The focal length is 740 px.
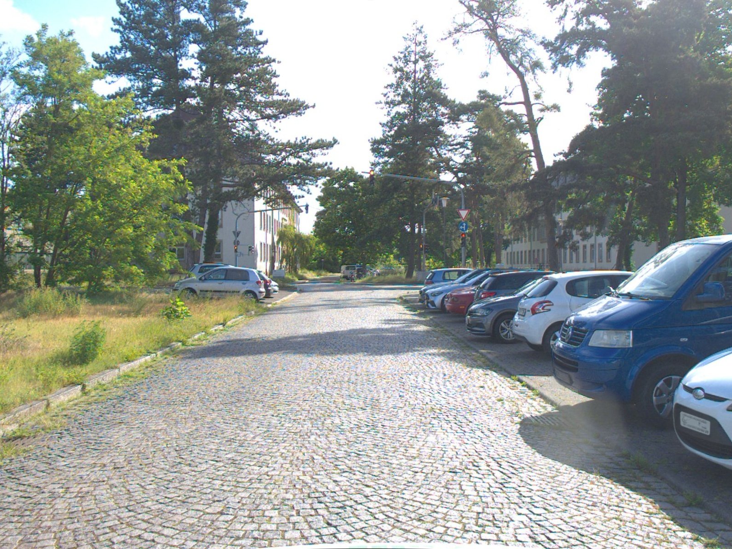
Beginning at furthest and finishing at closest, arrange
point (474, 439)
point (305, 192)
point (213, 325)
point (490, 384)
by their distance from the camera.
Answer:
1. point (305, 192)
2. point (213, 325)
3. point (490, 384)
4. point (474, 439)

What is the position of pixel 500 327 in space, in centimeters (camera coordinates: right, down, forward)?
(289, 108, 1584)

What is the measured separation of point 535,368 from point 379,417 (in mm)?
4733

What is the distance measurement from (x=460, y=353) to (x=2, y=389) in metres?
8.40

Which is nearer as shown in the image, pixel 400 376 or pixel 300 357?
pixel 400 376

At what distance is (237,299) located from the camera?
91.5ft

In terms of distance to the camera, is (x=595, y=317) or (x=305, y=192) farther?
(x=305, y=192)

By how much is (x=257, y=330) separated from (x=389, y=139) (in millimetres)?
59198

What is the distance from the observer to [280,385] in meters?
9.63

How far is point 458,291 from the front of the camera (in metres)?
22.0

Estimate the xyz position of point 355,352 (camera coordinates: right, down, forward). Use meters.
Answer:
(-0.18, 1.34, 13.34)

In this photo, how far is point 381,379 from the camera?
10140 millimetres

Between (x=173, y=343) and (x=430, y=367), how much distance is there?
19.5 feet

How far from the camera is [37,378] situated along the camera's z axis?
948 centimetres

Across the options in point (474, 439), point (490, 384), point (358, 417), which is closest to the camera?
point (474, 439)

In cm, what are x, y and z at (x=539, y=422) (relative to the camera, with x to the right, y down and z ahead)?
(184, 150, 787)

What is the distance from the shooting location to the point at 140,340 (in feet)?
45.8

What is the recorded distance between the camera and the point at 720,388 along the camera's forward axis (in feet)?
18.6

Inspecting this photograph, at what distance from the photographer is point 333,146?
171ft

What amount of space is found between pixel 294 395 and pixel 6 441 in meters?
3.20

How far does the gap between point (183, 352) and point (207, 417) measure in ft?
21.9

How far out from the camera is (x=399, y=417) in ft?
25.3

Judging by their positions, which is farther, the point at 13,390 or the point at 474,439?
the point at 13,390
